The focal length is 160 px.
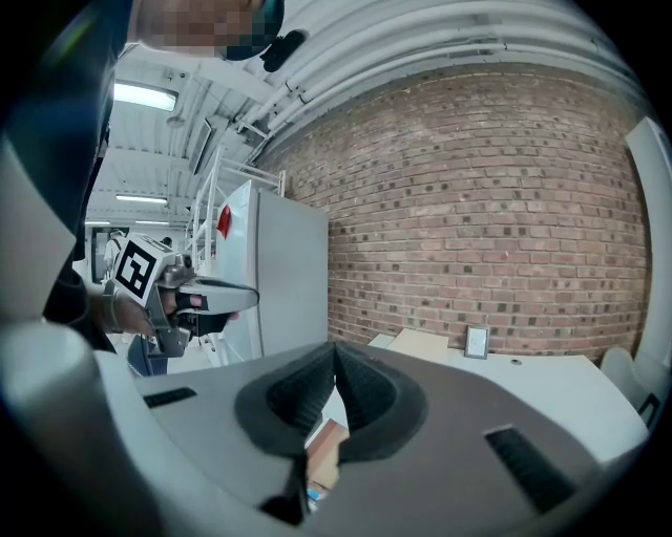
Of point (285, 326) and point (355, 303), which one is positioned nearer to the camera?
point (285, 326)

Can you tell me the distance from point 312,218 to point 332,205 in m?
0.263

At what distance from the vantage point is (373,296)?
3.029 ft

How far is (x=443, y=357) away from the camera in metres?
0.509

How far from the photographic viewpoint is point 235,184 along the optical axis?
3.785 feet

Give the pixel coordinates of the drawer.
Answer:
[328,448]

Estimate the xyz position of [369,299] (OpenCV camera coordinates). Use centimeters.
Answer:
(21.0, 20.2, 93.9)

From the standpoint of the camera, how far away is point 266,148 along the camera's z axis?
166.1 cm

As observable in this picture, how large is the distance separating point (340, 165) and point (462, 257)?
96.6 centimetres

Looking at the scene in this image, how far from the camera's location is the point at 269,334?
0.685m

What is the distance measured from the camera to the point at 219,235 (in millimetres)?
800

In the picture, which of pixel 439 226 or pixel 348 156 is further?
pixel 348 156

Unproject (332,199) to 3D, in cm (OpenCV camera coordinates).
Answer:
(-1.5, -47.3, 107.9)

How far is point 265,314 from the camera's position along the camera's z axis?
0.671 m

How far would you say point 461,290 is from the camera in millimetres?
638

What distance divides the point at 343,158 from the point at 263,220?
30.37 inches

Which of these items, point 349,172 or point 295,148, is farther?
point 295,148

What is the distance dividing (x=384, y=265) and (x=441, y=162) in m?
0.649
